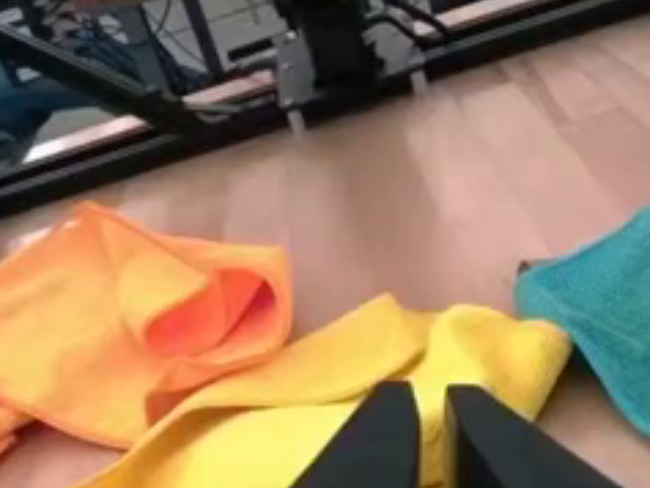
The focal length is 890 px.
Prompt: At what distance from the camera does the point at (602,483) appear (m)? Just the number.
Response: 0.075

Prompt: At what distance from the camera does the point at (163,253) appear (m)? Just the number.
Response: 0.549

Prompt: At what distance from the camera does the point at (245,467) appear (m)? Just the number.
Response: 0.344

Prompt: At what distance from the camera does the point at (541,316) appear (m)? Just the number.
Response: 0.399

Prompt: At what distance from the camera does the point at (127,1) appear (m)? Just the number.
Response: 1.562

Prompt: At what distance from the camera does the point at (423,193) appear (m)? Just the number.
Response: 0.586

